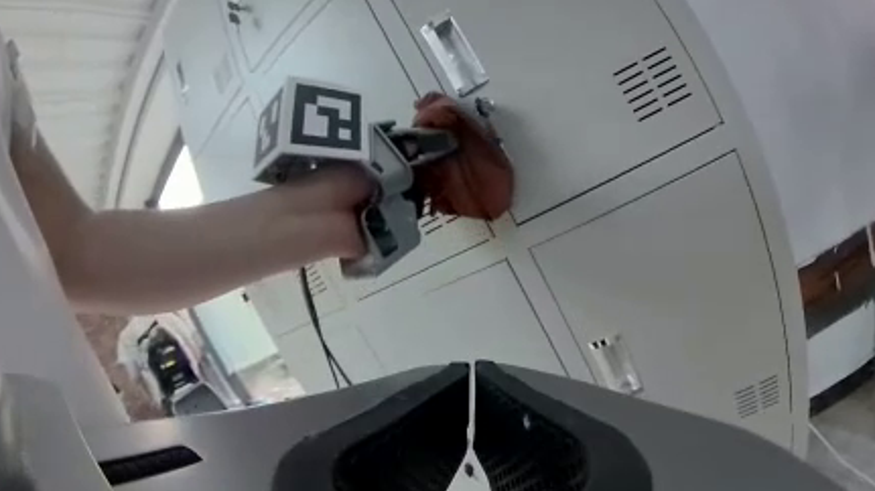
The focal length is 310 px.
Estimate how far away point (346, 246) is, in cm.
23.0
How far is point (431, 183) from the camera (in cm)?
32.2
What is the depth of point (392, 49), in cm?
36.6
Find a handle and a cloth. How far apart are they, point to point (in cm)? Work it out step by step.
Handle: pixel (453, 55), depth ≈ 34.2 cm
Cloth: pixel (472, 185), depth ≈ 32.3 cm
Gap in the image plane ≈ 16.1 cm
Depth gap = 34.2 − 32.3 = 1.9 cm
Distance = √(gap in the image plane² + depth gap²) = √(16.1² + 1.9²) = 16.2 cm
